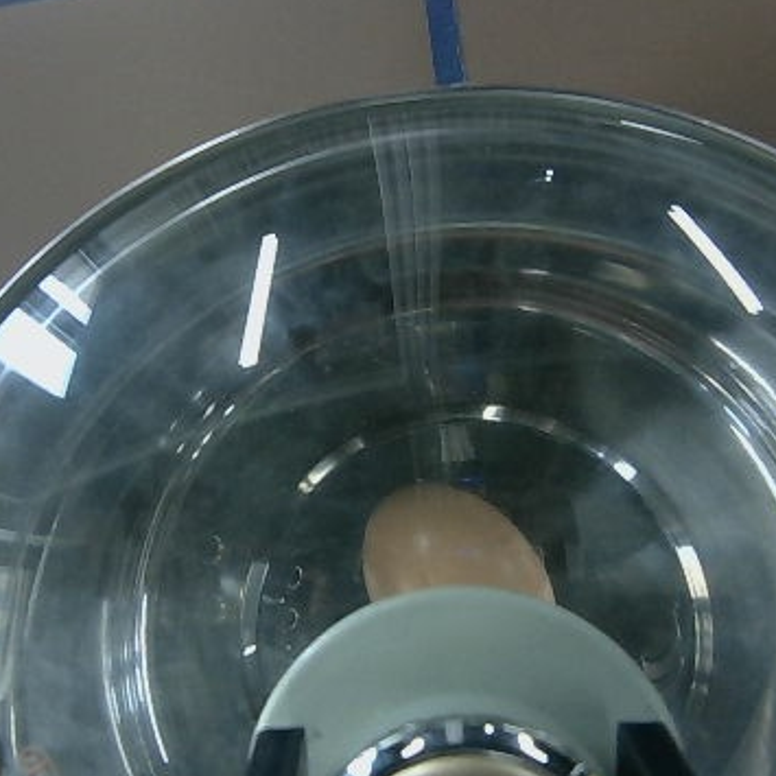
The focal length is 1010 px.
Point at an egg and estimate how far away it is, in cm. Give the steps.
Position in the image: (433, 534)
Endpoints: (363, 542), (527, 542)
Span in pixels = 527 - 363 = 164 px
Actual span ~ 4.5 cm
Distance from the camera = focal length * actual span / span in pixels = 1010 * 4.5 / 164 = 27.7 cm
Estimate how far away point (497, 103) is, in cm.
20.7
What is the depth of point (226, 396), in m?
0.26
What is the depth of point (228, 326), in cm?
23.8
